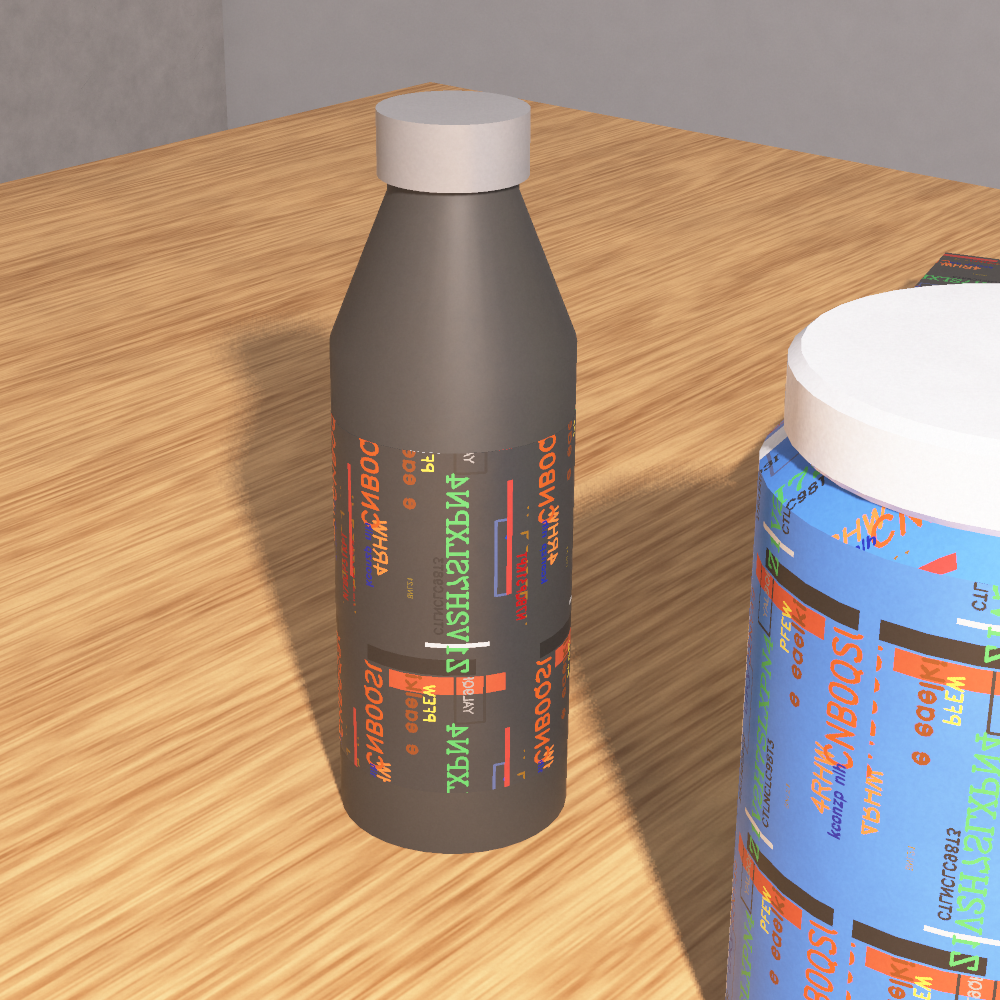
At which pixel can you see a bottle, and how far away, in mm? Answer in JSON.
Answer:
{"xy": [453, 490], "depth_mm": 402}

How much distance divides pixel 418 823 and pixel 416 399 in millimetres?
95

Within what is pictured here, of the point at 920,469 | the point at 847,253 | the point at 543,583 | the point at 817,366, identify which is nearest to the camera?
the point at 920,469

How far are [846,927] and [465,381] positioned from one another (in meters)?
0.127

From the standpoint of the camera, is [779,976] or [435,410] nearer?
[779,976]

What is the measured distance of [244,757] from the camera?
471 millimetres

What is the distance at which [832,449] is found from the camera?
1.019ft

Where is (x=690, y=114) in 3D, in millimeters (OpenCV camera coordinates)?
(369, -747, 3983)

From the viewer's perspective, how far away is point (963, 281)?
2.320 ft

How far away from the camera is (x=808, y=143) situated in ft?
12.715

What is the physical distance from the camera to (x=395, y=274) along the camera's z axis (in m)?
0.395

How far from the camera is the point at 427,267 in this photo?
0.392 metres

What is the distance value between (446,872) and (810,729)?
0.128 metres

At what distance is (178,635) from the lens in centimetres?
52.6

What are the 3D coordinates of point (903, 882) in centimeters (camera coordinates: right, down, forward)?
(6.3, 5.9, 31.9)

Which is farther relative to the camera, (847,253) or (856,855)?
(847,253)

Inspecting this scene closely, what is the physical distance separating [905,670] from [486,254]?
5.10 inches

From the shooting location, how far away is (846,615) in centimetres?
31.1
